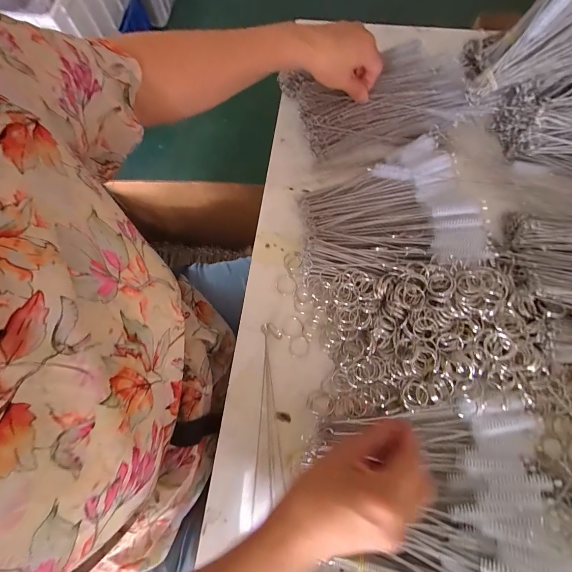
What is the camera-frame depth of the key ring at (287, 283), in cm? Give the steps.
Opposite edges: (277, 280), (294, 291)
Physical span parallel to the image plane ≈ 2.6 cm
Apparent span = sqrt((294 - 277)^2 + (291 - 280)^2) = 20 px
Focal length ≈ 290 px
Depth = focal length * physical span / apparent span = 290 * 2.6 / 20 = 37.7 cm
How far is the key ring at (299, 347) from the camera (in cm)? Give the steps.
Opposite edges: (299, 336), (299, 357)
Physical span parallel to the image plane ≈ 2.5 cm
Apparent span = 357 - 336 = 21 px
Depth = focal length * physical span / apparent span = 290 * 2.5 / 21 = 34.5 cm
